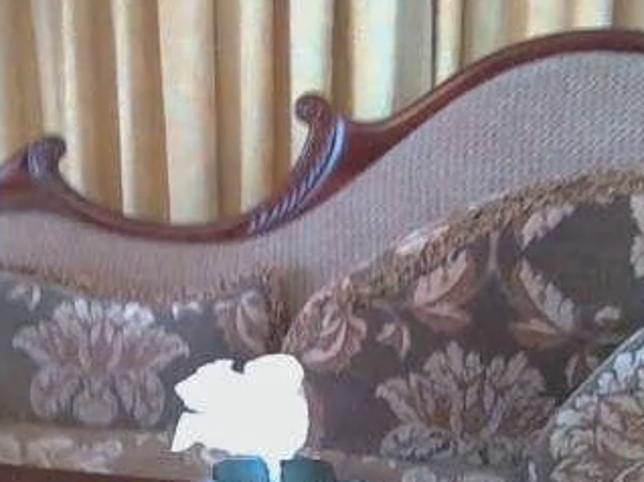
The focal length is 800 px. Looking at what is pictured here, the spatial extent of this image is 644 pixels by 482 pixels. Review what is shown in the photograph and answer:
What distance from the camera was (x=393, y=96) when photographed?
2005 mm

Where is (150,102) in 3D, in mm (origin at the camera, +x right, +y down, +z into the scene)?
(-467, -377, 2139)

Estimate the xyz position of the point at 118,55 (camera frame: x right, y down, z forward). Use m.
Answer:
(-0.547, -0.497, 2.105)

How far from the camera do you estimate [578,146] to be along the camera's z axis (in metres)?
1.459

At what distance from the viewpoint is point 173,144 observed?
2150mm

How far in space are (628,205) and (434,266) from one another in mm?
303

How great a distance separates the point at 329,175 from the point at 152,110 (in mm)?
766

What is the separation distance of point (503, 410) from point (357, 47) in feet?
3.503

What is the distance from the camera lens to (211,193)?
215.6 cm

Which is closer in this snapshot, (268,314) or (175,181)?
(268,314)

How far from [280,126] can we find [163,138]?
341mm

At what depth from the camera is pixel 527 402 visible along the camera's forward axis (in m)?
1.273

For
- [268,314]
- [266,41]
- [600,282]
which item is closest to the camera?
[600,282]

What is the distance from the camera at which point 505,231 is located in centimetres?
130.0

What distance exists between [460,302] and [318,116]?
19.48 inches

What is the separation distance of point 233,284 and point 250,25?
0.832m

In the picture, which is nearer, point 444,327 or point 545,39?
point 444,327

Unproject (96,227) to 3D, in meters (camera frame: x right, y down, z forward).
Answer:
(-0.476, -0.028, 1.631)

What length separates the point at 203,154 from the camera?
212.4 cm

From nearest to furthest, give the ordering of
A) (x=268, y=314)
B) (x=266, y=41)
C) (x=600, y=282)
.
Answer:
(x=600, y=282)
(x=268, y=314)
(x=266, y=41)

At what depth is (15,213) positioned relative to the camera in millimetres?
1620

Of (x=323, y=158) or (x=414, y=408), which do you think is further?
(x=323, y=158)

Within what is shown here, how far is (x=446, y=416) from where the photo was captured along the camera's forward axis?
4.220ft
